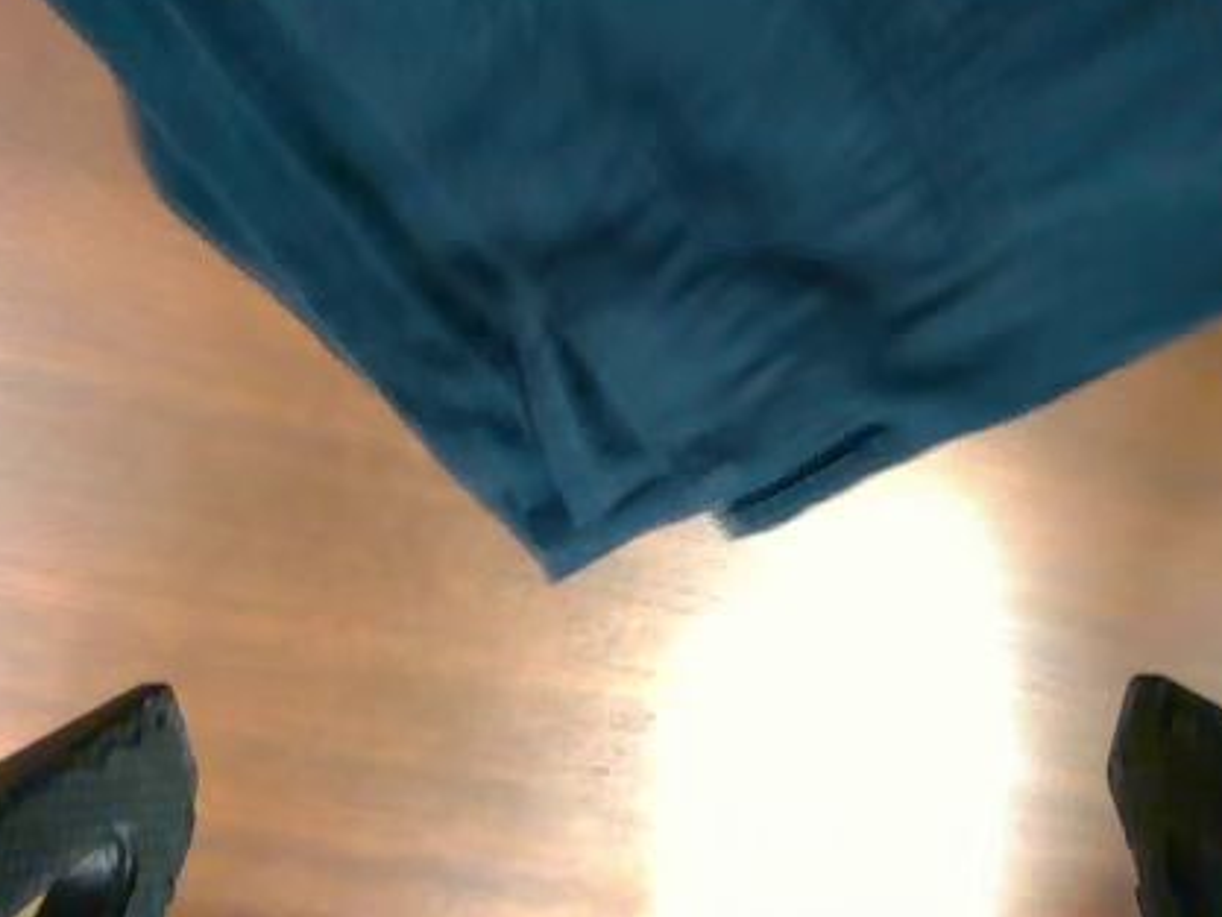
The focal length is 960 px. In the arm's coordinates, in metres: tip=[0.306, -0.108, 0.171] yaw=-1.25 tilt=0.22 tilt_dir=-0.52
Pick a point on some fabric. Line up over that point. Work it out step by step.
Fabric: pixel (731, 162)
Going straight down, the gripper lands at: (561, 346)
Offset right in the picture: about 0.042 m
Offset up in the picture: about 0.044 m
Picture right, in the arm's axes = (cos(yaw), sin(yaw)) = (cos(-1.25), sin(-1.25)) = (0.315, -0.949)
Picture up, in the arm's axes = (-sin(yaw), cos(yaw)) = (0.949, 0.315)
Move = offset right * picture right + offset up * picture up = 0.042 * (0.315, -0.949) + 0.044 * (0.949, 0.315) = (0.055, -0.026) m
New position = tip + move = (0.306, -0.108) + (0.055, -0.026) = (0.361, -0.134) m
Distance to move = sqrt(0.055^2 + (-0.026)^2) = 0.061 m
Lined up already (within 0.02 m)? 0.061 >= 0.02, so no
